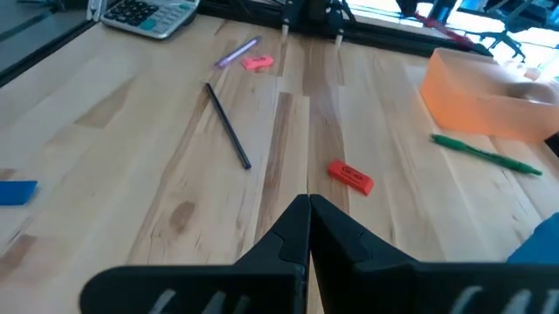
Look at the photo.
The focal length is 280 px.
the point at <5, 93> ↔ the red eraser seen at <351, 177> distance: 392 mm
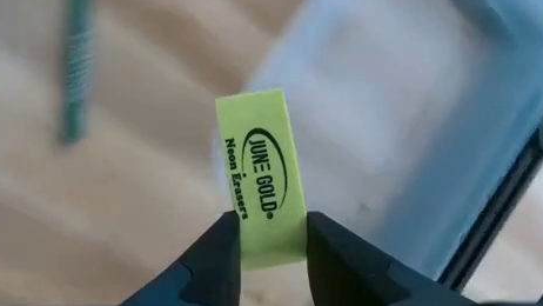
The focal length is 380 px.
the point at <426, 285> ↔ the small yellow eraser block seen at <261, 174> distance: 50 mm
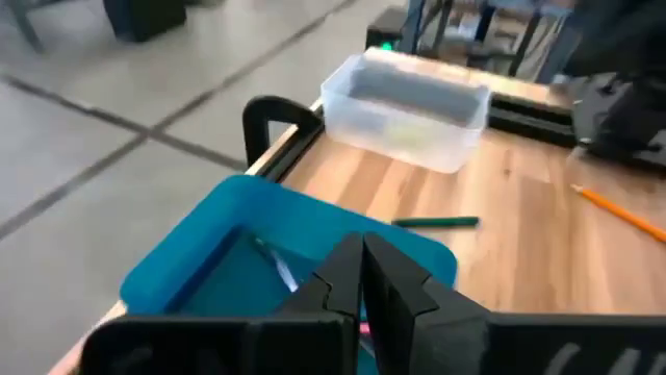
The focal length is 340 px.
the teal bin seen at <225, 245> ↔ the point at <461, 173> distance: 271 mm
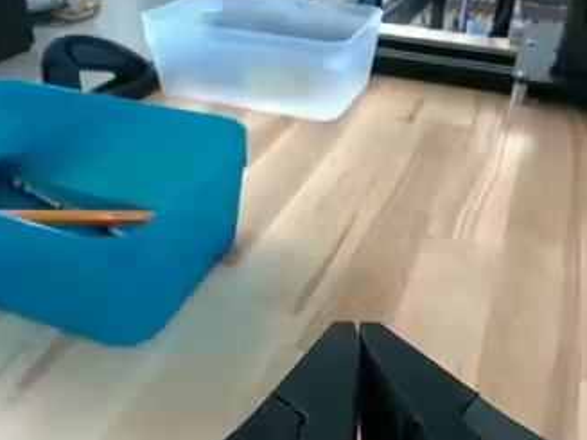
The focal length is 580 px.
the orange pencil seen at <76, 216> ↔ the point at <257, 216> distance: 106 mm
